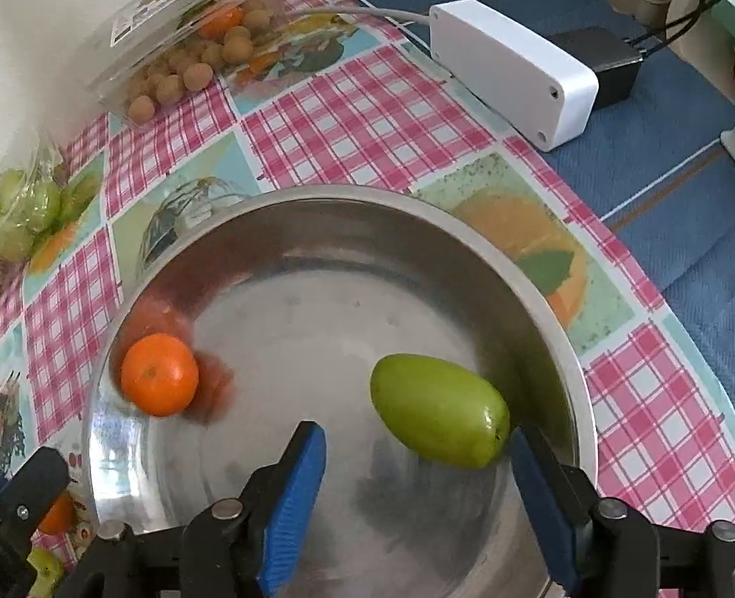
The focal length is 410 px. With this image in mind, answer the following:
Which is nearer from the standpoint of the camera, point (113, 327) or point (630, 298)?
point (630, 298)

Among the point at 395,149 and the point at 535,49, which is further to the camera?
the point at 395,149

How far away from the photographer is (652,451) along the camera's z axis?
13.2 centimetres

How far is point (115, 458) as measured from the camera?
171 millimetres

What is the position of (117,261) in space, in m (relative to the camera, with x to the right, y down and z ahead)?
(-0.173, -0.028, 0.242)

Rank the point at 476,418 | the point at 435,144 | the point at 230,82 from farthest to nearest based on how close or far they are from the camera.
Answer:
the point at 230,82 > the point at 435,144 > the point at 476,418

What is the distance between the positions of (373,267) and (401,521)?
0.368 ft

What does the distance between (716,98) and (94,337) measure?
469 millimetres

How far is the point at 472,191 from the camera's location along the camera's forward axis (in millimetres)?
198

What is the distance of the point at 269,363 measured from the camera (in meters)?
0.19

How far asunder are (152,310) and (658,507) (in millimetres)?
255

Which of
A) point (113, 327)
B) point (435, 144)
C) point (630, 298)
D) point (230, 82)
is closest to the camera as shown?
point (630, 298)

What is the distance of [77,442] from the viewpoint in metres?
0.20

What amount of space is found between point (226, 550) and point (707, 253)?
9.21 inches

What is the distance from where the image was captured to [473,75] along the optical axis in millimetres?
213

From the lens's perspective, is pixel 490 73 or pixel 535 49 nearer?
pixel 535 49

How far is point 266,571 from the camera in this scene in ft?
0.20

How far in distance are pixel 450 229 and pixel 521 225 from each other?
0.168 ft

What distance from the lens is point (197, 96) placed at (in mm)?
296

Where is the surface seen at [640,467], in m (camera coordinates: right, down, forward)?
(0.113, 0.069, 0.131)

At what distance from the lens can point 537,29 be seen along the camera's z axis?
24.3 centimetres

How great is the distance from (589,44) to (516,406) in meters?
0.21

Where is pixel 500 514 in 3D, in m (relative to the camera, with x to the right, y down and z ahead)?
(0.051, 0.085, 0.138)
